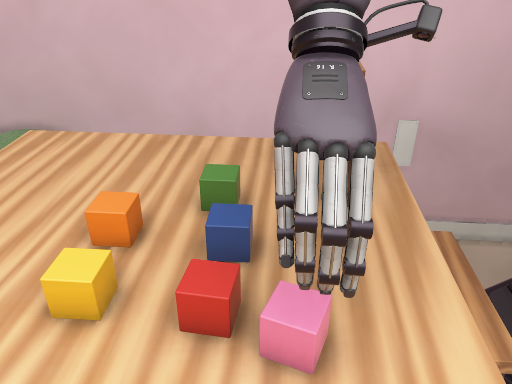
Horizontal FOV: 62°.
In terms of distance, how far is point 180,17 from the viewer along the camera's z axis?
1569 millimetres

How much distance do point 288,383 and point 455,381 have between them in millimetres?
155

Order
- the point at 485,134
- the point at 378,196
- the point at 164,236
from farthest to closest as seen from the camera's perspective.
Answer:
the point at 485,134, the point at 378,196, the point at 164,236

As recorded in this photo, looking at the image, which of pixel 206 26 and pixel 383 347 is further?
pixel 206 26

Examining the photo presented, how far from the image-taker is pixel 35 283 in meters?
0.51

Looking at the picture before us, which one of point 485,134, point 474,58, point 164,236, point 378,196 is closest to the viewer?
point 164,236

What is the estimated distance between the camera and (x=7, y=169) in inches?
30.56

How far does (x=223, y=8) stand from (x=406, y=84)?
2.424ft

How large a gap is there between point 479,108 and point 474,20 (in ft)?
1.08

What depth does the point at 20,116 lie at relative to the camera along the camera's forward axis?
5.940ft

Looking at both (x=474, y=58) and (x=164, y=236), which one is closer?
(x=164, y=236)

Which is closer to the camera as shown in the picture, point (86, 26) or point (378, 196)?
point (378, 196)

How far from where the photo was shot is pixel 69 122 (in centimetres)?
180.7

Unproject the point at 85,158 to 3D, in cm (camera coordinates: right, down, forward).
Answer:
(-32.7, -6.4, 81.9)

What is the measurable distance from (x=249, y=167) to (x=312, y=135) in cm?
48.5

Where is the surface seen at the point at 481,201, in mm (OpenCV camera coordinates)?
(971, 41, 1842)

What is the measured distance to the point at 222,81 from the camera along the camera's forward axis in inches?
65.85

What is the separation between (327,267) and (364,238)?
34mm

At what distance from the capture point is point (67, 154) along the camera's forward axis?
2.739 feet

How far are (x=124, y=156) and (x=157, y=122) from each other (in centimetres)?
98.6

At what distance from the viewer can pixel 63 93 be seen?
1.75 m

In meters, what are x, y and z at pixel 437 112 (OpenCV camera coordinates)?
(0.708, -0.310, 1.668)

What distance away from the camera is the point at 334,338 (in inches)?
17.32
